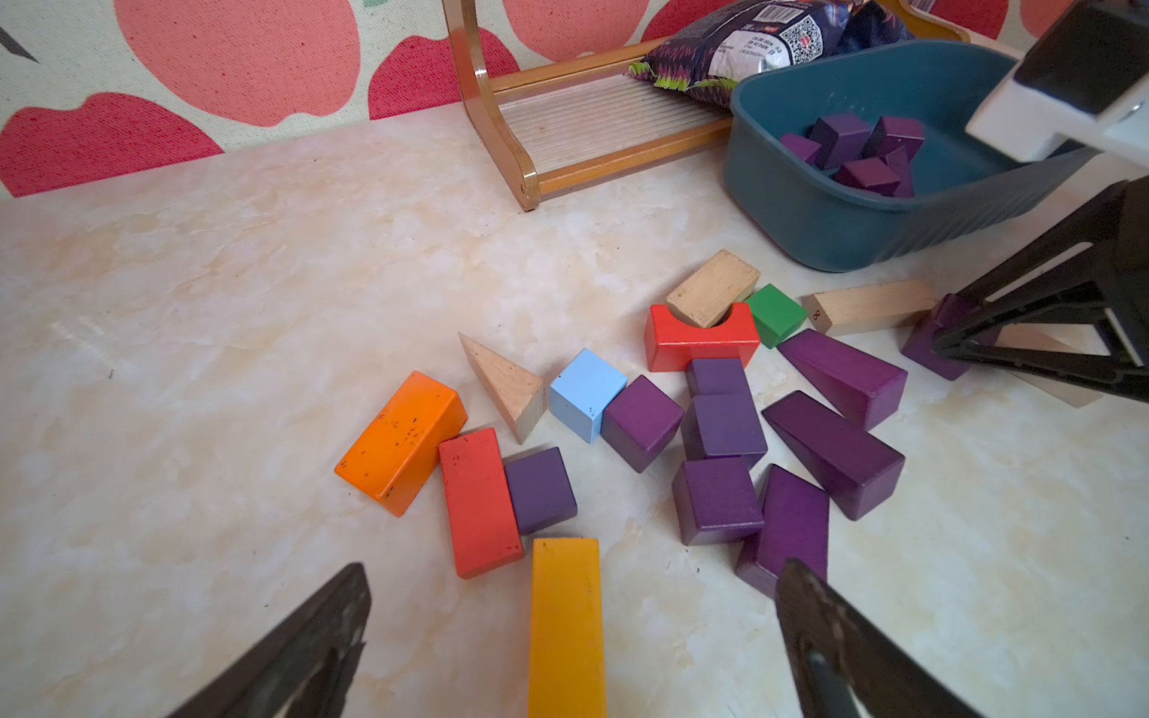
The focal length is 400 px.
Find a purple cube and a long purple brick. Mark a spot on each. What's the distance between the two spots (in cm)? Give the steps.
Purple cube: pixel (796, 504), depth ≈ 19.0 cm
Long purple brick: pixel (856, 467), depth ≈ 19.2 cm
Gap across the image ≈ 3.4 cm
Depth gap = 19.2 - 19.0 = 0.2 cm
Straight-line distance = √(gap across the image² + depth gap²) = √(3.4² + 0.2²) = 3.4 cm
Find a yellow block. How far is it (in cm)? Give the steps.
Location: (568, 671)
Edges: (531, 628), (602, 628)
Span in pixels = 602 - 531 = 71 px
Physical span ≈ 2.9 cm
Distance = focal length × physical span / span in pixels = 400 × 2.9 / 71 = 16.3 cm
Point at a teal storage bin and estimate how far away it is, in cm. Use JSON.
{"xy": [839, 228], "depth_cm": 25.2}
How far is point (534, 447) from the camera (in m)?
0.221
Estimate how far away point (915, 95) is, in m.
0.344
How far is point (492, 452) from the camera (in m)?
0.204
